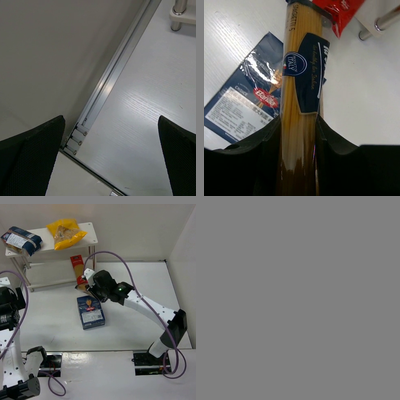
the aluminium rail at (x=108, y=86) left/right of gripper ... left
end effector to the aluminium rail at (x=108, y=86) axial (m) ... 0.230
